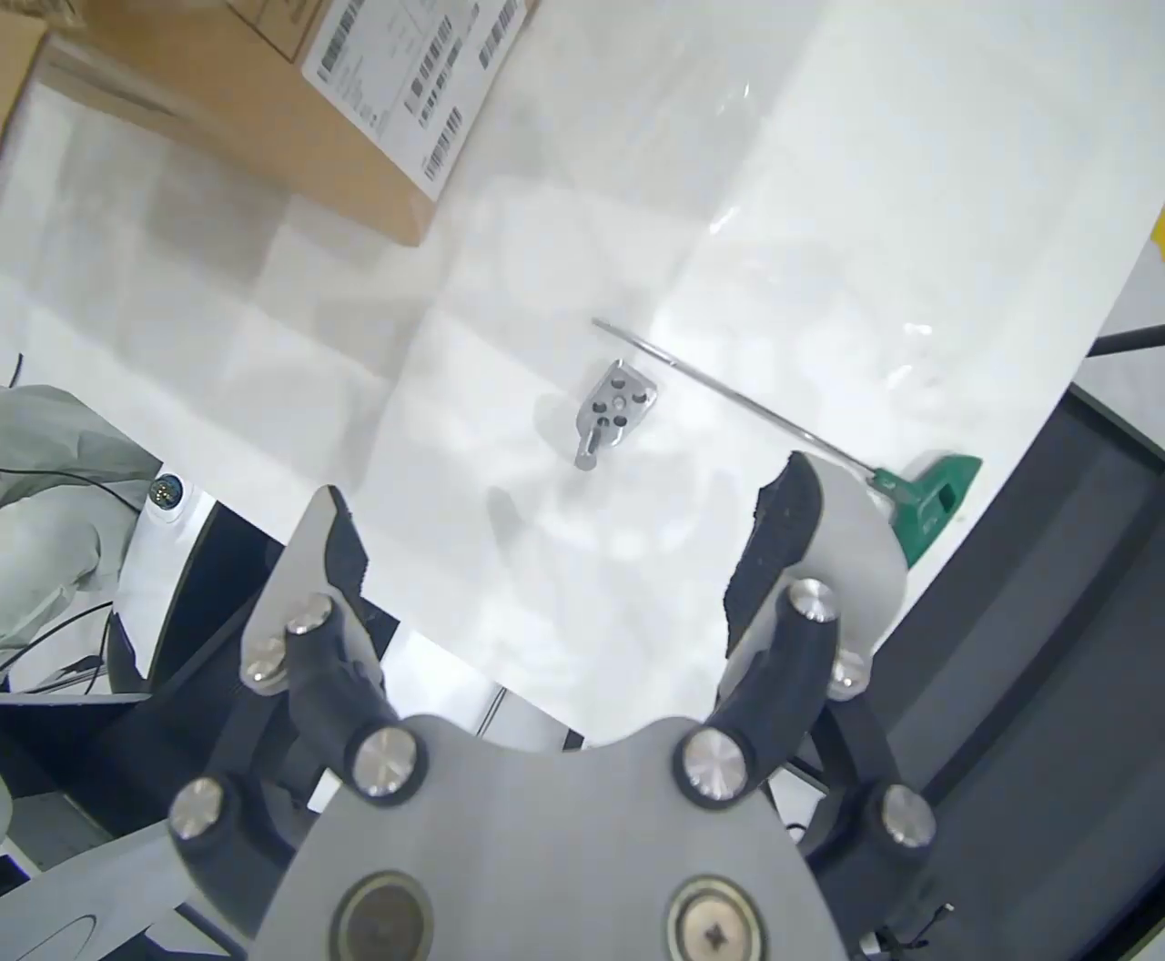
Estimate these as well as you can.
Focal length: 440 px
Input: width of the small perforated metal plate? (in inches) A rough figure will do.
Output: 1 inch
Input: Actual length of the small perforated metal plate, please. (in inches) A rough figure will do.
Output: 2 inches
Input: What distance separates the small perforated metal plate from the camera? (in inches) A rough figure will do.
Output: 8 inches
Input: What's the distance to the green handle from the camera position? (in inches) A rough figure will do.
Output: 7 inches
